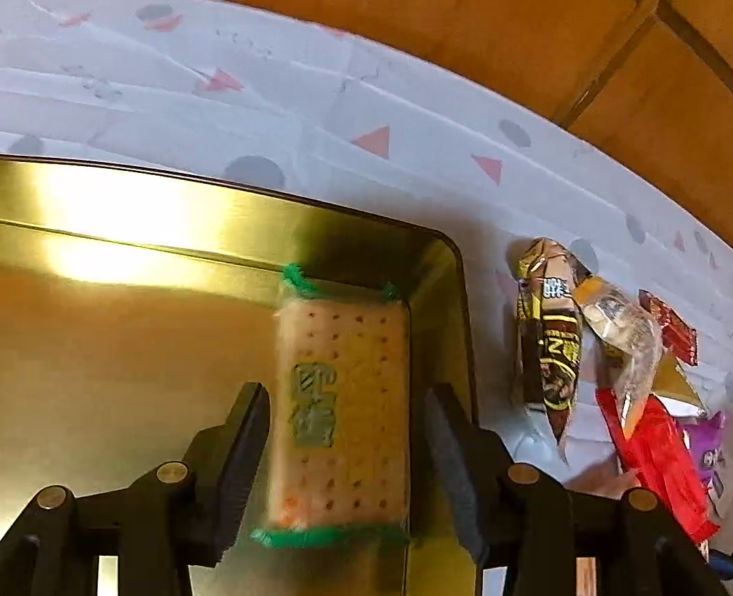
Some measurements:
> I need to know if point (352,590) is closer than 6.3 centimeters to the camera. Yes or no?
No.
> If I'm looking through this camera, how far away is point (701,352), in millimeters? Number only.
288
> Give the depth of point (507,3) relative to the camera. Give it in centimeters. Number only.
26.9
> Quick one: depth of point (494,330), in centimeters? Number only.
21.2
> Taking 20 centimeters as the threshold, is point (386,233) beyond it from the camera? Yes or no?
No.
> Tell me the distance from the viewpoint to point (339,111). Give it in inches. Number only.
9.6
